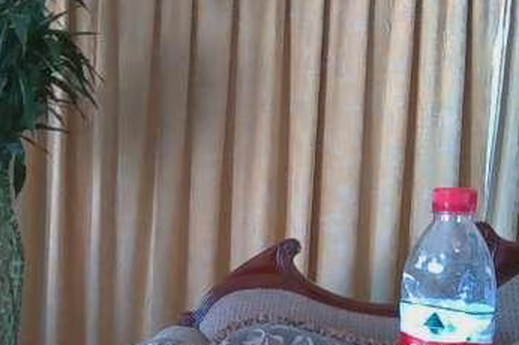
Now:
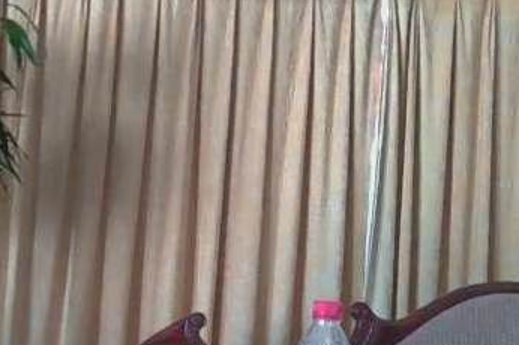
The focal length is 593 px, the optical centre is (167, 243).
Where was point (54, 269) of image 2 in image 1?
[139, 199]
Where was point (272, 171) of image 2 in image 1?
[374, 80]
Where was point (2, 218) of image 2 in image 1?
[83, 147]
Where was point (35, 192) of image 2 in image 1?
[115, 120]
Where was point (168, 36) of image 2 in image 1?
out of view
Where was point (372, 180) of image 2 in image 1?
[495, 83]
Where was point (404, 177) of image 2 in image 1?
out of view
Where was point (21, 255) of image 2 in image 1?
[105, 187]
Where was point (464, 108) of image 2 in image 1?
out of view
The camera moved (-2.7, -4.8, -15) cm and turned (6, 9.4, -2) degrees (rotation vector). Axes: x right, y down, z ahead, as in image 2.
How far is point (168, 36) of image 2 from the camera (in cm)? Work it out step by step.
Same point in image 1: out of view, so can't triangulate
Estimated depth ~ 268.0 cm
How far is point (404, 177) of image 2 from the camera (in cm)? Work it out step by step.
Same point in image 1: out of view, so can't triangulate
Estimated depth ~ 257.8 cm
